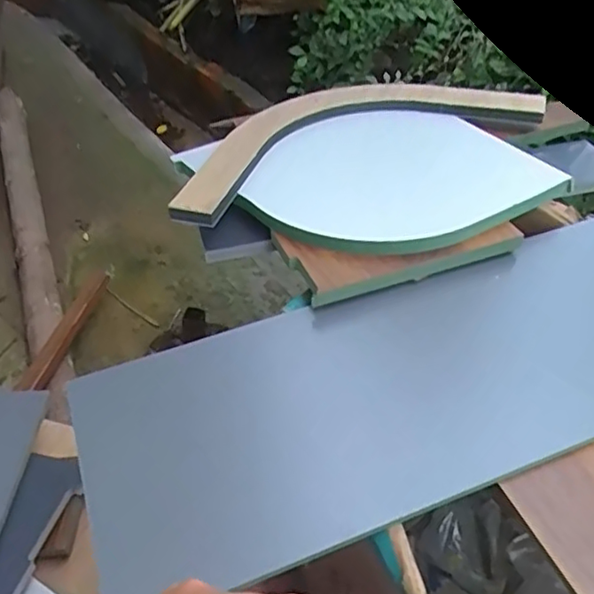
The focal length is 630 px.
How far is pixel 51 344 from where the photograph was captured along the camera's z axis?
1.17 meters

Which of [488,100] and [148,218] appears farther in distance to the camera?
[148,218]

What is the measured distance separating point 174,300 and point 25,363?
337 millimetres

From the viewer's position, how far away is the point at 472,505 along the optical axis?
1044 millimetres

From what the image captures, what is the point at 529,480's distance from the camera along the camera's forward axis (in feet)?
1.62

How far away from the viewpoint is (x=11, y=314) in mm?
1403

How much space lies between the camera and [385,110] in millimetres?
865

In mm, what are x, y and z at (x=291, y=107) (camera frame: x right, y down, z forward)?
(-8, -259, 859)

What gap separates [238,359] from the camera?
0.62m

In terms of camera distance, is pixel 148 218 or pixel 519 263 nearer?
pixel 519 263

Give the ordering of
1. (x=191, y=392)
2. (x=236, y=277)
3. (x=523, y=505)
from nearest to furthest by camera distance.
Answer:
(x=523, y=505)
(x=191, y=392)
(x=236, y=277)

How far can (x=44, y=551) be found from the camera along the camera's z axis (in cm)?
81.6

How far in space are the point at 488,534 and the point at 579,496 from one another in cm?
60.3

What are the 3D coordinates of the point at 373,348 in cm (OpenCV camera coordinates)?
(8.0, 5.4, 65.3)

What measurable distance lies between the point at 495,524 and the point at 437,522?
101 mm

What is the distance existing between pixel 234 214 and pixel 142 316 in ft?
2.49

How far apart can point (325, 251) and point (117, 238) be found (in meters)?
1.15

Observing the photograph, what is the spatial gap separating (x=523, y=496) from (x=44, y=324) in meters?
1.04

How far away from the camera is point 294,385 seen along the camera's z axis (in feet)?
2.11

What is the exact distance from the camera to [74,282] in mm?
1430

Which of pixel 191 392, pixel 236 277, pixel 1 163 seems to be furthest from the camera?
pixel 1 163

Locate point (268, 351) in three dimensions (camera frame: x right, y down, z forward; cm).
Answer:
(-2.9, 5.4, 62.3)

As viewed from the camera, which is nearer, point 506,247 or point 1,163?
point 506,247
